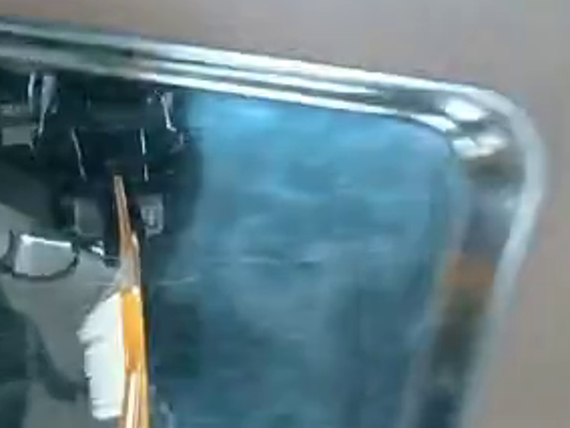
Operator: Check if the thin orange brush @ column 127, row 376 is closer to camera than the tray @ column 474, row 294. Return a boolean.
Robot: True
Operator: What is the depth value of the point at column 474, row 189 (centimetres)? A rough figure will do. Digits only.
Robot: 25
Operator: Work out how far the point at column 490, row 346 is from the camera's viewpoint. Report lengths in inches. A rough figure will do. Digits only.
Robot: 11
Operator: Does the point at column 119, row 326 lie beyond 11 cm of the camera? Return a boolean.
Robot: True
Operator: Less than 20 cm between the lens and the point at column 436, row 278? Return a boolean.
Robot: False
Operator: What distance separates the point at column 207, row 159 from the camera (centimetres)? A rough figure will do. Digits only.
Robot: 24
